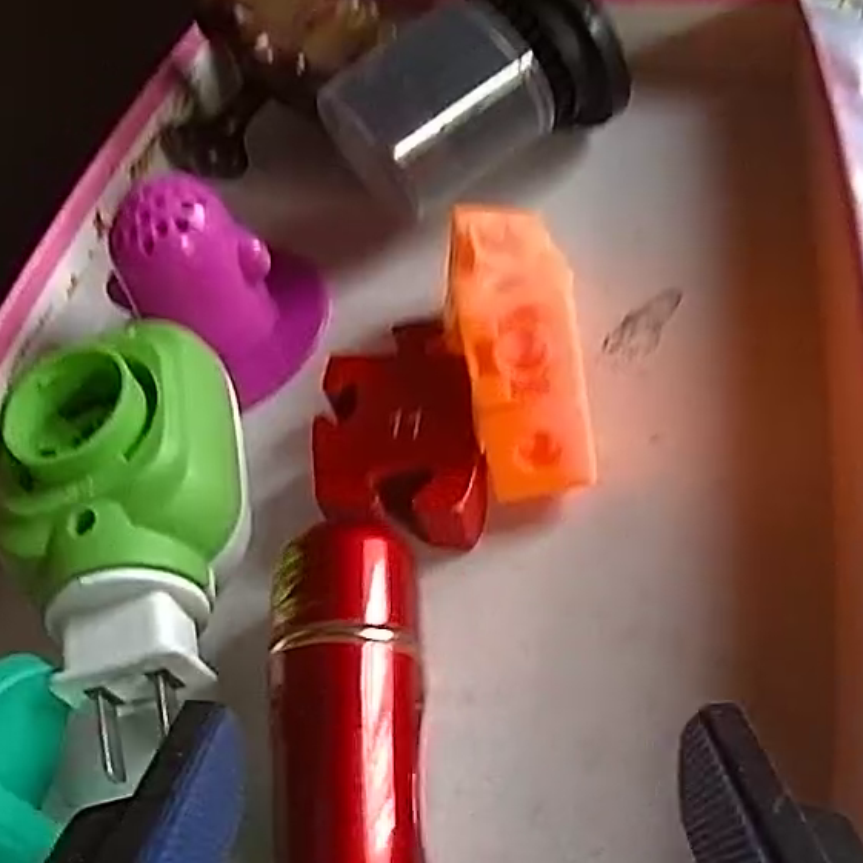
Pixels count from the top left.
Operator: Is the orange plastic case at x=511, y=288 too wide to be grasped by fingers that can open only to 3 cm?
Options: No | Yes
Robot: No
Operator: The orange plastic case at x=511, y=288 is the target. Which way does the red bottle have to move in the image to reach it, right or left?
Options: left | right
Robot: right
Operator: Going by the picture alone, is the red bottle up or down from the orange plastic case at x=511, y=288? One word.
Options: down | up
Robot: down
